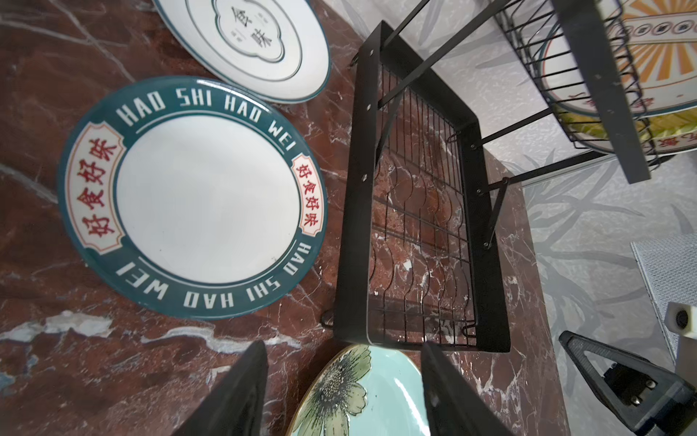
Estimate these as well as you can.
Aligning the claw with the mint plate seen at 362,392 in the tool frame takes 1.7 cm right and 18.4 cm down.
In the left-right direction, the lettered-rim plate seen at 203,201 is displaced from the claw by 12.5 cm left.
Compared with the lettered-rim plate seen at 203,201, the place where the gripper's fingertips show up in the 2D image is lower.
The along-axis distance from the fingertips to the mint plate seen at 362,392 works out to 9.0 cm.
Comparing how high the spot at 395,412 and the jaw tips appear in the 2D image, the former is lower.
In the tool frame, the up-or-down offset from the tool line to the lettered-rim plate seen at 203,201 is 0.3 cm up.
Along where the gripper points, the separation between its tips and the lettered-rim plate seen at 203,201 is 13.5 cm.
